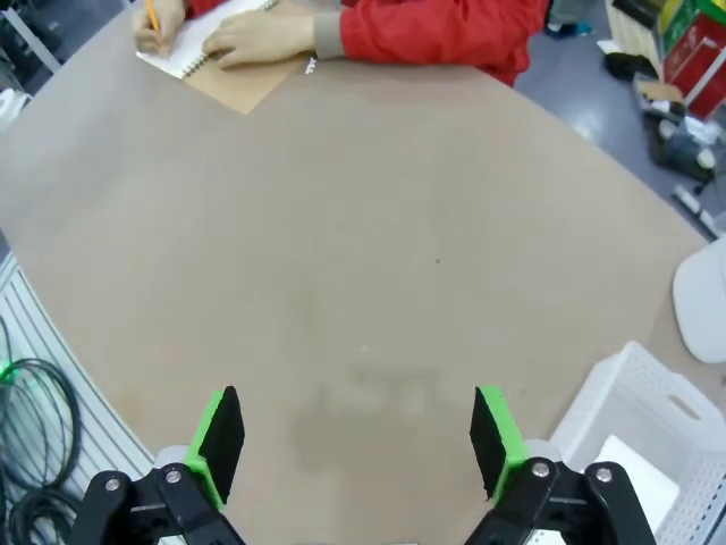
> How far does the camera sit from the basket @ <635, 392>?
13.6 inches
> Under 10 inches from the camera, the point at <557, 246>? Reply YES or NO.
NO
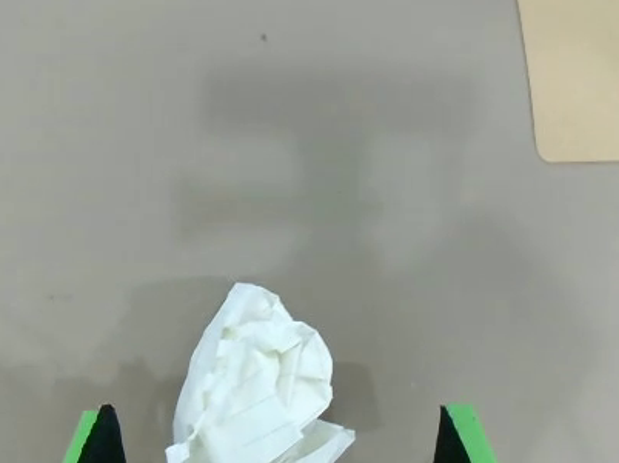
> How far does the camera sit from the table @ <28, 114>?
6.2 inches
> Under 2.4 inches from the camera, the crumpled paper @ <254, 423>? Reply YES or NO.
NO
